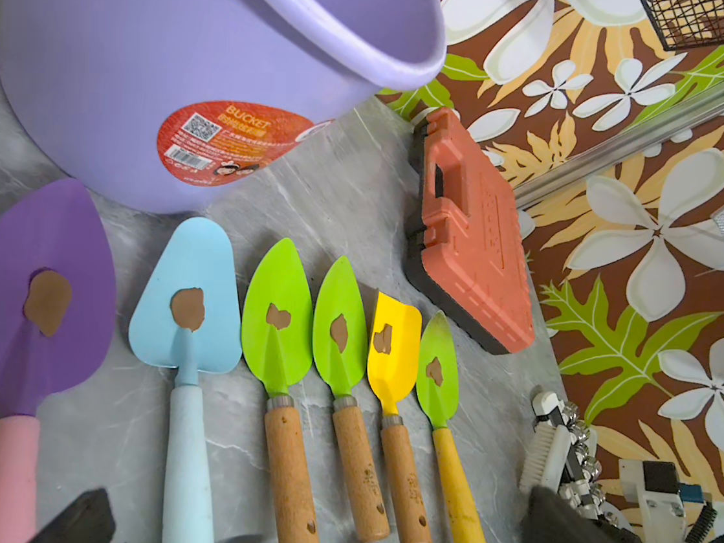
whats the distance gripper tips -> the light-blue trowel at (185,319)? roughly 19.2 cm
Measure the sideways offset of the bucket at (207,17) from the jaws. Best guess: 3.6 cm left.
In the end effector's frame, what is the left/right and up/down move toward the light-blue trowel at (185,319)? Move 7.9 cm left and 5.8 cm down.
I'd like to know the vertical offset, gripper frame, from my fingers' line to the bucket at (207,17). The bucket at (207,17) is 9.3 cm up.
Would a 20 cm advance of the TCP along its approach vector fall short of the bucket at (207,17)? no
